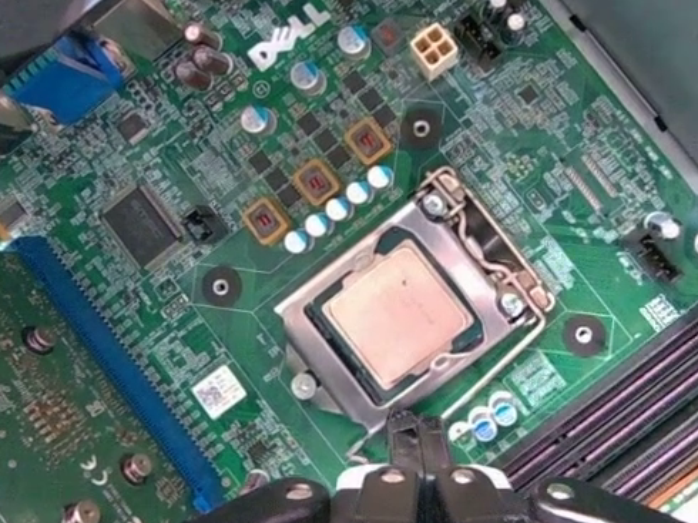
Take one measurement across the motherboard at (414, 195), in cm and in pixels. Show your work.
Physical size ≈ 16.2 cm
Opposite edges: (157, 397), (586, 62)
Apparent size = √((586 − 157)² + (397 − 62)²) = 544 px
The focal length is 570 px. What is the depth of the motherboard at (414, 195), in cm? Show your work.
Depth = focal length × physical size ÷ apparent size = 570 × 16.2 ÷ 544 = 17.0 cm
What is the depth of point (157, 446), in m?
0.156
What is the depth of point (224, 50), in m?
0.170
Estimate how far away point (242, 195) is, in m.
0.169
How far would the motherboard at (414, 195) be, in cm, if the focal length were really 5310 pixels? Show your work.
Depth = focal length × physical size ÷ apparent size = 5310 × 16.2 ÷ 544 = 158.1 cm
